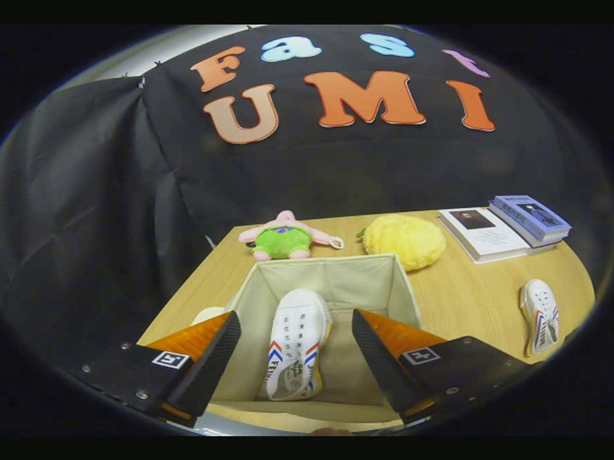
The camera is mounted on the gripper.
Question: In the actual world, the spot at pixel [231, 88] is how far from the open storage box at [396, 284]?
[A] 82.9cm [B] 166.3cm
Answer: A

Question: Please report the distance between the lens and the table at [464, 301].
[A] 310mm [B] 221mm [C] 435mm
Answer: A

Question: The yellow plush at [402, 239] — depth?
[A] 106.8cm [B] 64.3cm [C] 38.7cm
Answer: C

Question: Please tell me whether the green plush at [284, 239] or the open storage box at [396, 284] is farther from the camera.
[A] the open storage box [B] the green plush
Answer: B

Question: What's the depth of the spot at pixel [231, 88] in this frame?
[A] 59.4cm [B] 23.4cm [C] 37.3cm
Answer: A

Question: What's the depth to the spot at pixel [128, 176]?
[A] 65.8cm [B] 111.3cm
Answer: A

